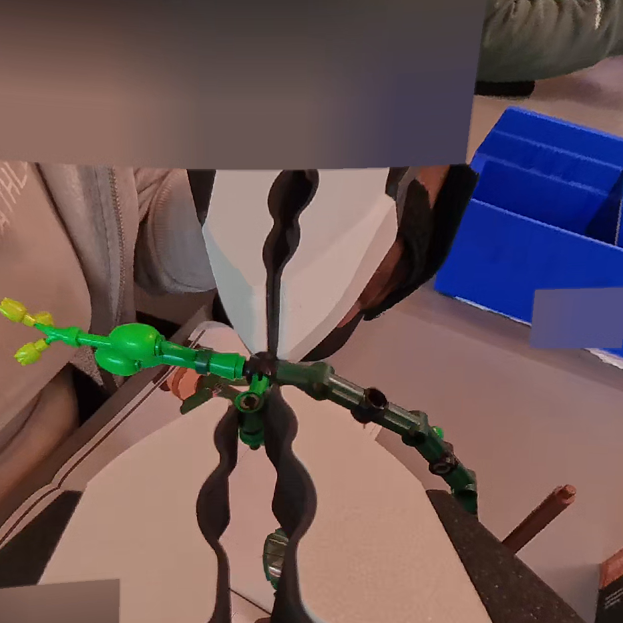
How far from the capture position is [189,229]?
1.424 ft

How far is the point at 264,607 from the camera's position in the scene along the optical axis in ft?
0.964

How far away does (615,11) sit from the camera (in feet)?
2.927

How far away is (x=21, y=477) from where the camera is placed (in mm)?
345

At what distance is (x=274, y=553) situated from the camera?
0.190m

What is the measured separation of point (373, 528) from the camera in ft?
0.269

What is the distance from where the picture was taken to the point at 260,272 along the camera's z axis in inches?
6.19

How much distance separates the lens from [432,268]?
0.799ft

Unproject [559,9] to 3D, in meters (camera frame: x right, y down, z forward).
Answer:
(0.332, -0.393, 0.903)

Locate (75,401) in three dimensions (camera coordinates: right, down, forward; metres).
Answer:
(-0.197, 0.075, 0.425)

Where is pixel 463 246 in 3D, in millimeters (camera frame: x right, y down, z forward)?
(134, -51, 529)

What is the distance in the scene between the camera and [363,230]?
0.526ft
